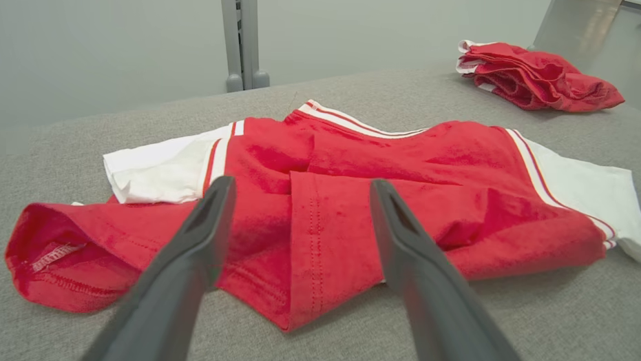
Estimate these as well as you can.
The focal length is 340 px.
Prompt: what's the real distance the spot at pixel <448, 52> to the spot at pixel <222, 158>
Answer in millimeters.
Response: 1052mm

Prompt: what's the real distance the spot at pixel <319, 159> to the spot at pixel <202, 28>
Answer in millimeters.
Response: 601mm

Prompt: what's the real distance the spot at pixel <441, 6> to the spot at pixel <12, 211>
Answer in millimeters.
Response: 1075mm

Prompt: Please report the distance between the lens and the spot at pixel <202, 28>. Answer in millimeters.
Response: 692mm

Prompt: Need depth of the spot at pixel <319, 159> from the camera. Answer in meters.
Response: 0.247m

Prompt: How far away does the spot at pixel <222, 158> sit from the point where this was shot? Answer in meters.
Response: 0.234m

